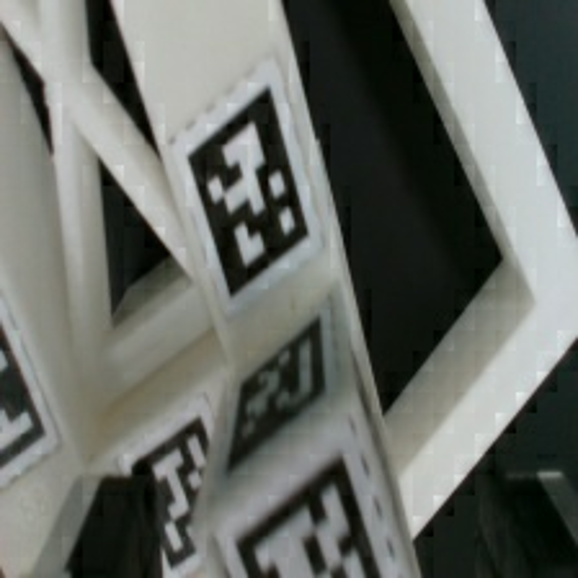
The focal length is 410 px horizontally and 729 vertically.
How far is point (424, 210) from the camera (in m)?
0.19
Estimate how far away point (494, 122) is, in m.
0.15
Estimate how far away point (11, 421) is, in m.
0.10
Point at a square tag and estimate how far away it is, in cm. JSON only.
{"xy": [241, 171], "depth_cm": 8.6}
